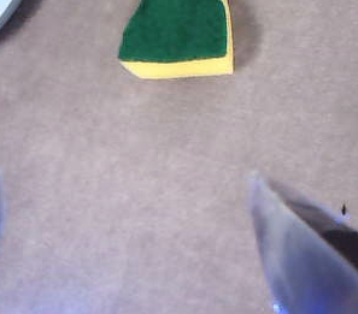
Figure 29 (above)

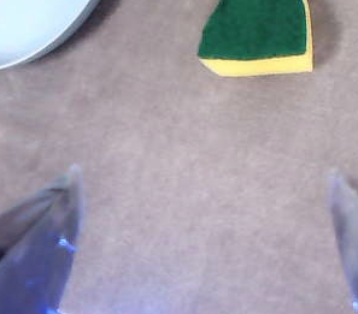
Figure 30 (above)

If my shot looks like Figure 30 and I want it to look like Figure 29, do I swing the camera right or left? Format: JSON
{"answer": "right"}
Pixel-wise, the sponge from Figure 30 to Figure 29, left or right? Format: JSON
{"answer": "left"}
